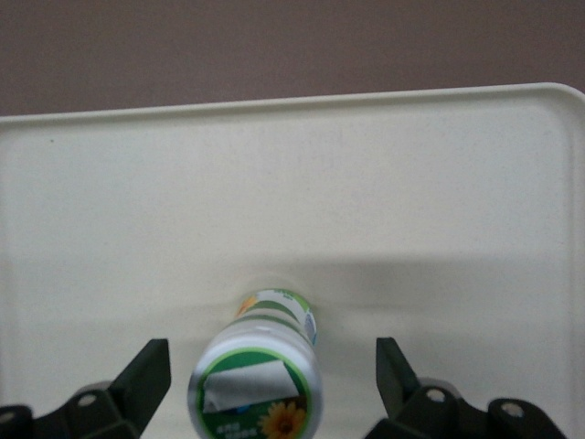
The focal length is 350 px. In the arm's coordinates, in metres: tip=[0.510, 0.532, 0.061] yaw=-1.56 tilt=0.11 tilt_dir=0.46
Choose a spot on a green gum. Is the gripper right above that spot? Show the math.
Green gum: at (257, 382)
Spot straight below the gripper: (274, 341)
Gap right in the picture ≈ -0.003 m
Gap up in the picture ≈ -0.005 m
Picture right, in the arm's axes = (cos(yaw), sin(yaw)) = (cos(-1.56), sin(-1.56)) = (0.011, -1.000)
Picture up, in the arm's axes = (-sin(yaw), cos(yaw)) = (1.000, 0.011)
Move = gap right × picture right + gap up × picture up = -0.003 × (0.011, -1.000) + (-0.005) × (1.000, 0.011) = (-0.005, 0.003) m
Goal = tip + move = (0.510, 0.532) + (-0.005, 0.003) = (0.505, 0.535) m
Distance to move = √((-0.005)² + 0.003²) = 0.006 m
Lined up (within 0.02 m)? 0.006 < 0.02, so yes
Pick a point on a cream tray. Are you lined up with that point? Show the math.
Cream tray: at (366, 183)
Spot straight below the gripper: (274, 341)
Gap right in the picture ≈ 0.051 m
Gap up in the picture ≈ 0.072 m
Picture right, in the arm's axes = (cos(yaw), sin(yaw)) = (cos(-1.56), sin(-1.56)) = (0.011, -1.000)
Picture up, in the arm's axes = (-sin(yaw), cos(yaw)) = (1.000, 0.011)
Move = gap right × picture right + gap up × picture up = 0.051 × (0.011, -1.000) + 0.072 × (1.000, 0.011) = (0.073, -0.050) m
Goal = tip + move = (0.510, 0.532) + (0.073, -0.050) = (0.583, 0.482) m
Distance to move = √(0.073² + (-0.050)²) = 0.088 m
Lined up (within 0.02 m)? 0.088 ≥ 0.02, so no
